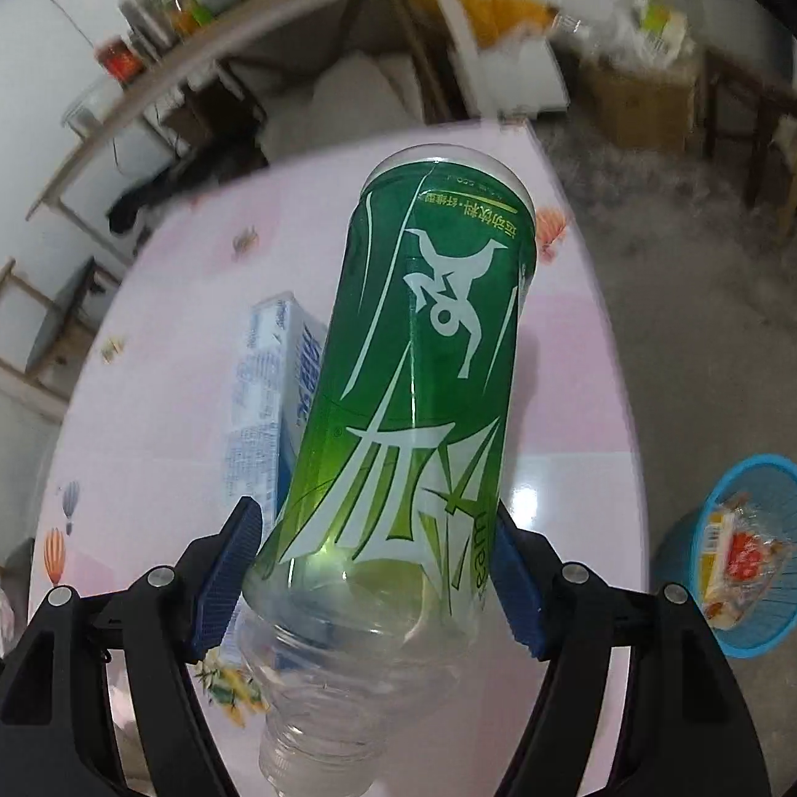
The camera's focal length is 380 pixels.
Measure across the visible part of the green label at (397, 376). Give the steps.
Actual span ≈ 5.1 cm
Edge pixels: (324, 360), (507, 402)
Span in the image = √((507 - 324)² + (402 - 360)²) = 188 px
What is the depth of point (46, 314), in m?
1.074
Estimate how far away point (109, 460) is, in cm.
30.6
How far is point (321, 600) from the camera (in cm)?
7.5
